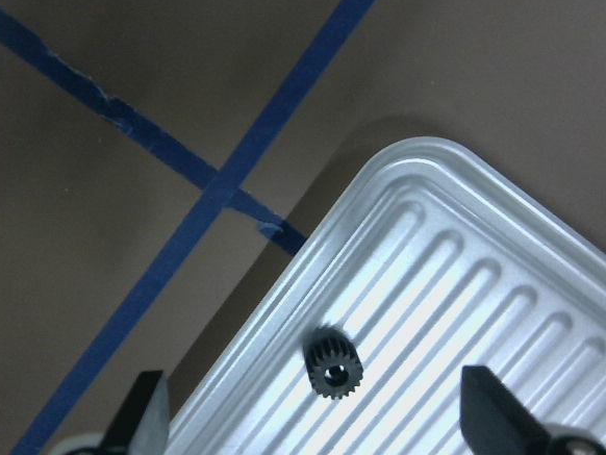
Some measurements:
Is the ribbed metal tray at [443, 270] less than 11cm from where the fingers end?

Yep

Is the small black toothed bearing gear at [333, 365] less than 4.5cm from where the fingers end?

Yep

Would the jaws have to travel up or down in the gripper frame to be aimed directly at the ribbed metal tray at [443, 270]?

Up

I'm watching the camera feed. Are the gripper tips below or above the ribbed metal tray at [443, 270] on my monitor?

Below

